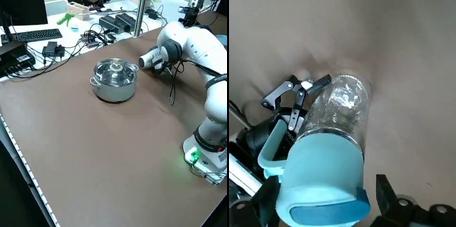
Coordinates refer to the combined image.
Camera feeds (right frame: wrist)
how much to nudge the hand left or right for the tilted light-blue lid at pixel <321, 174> 0.1 inches to the left.
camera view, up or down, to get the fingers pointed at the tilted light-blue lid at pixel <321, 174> Up.
